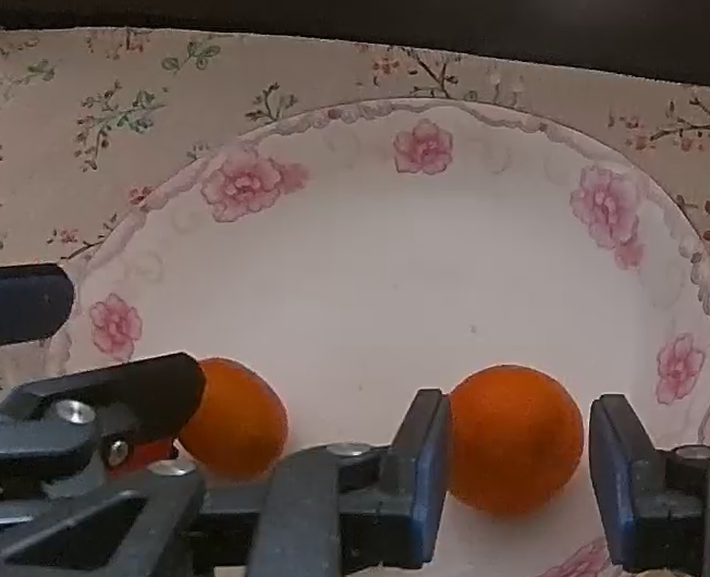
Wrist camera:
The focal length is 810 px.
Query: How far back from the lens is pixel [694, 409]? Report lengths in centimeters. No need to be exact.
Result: Roughly 18cm
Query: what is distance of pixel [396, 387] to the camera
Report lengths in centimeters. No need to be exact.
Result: Roughly 22cm
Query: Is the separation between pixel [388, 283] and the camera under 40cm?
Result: Yes
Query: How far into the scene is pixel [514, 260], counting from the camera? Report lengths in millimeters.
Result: Roughly 240mm
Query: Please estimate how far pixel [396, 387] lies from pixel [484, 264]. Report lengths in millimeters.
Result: Roughly 48mm
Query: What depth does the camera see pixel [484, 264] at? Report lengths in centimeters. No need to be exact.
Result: Roughly 24cm
